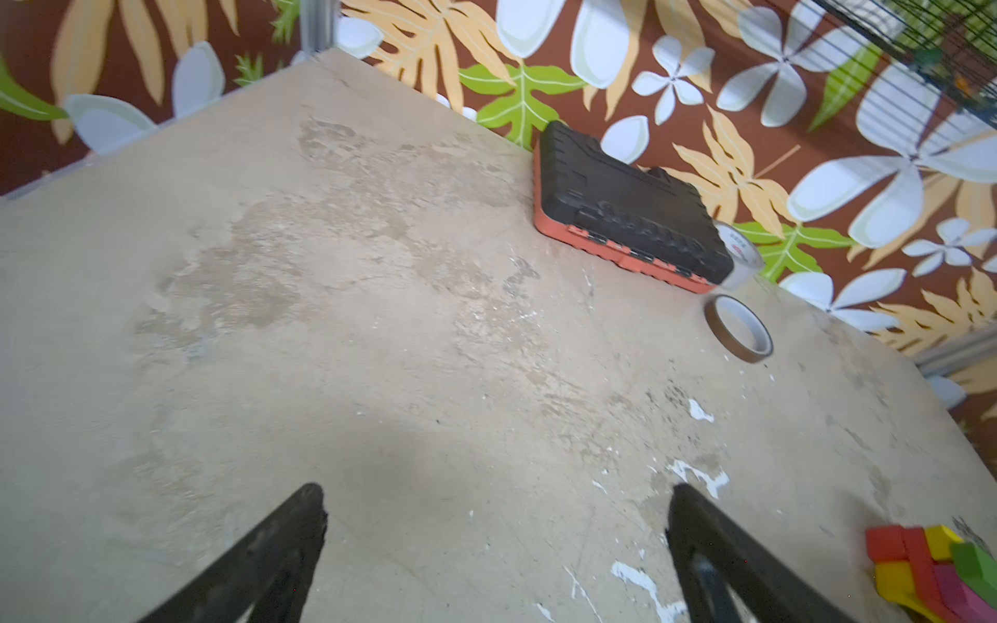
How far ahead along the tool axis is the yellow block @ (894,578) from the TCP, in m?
approx. 0.110 m
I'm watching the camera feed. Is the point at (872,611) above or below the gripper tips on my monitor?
below
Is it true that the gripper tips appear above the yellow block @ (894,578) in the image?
yes
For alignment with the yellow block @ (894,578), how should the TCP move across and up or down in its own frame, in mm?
right: 356 mm, then down: 252 mm
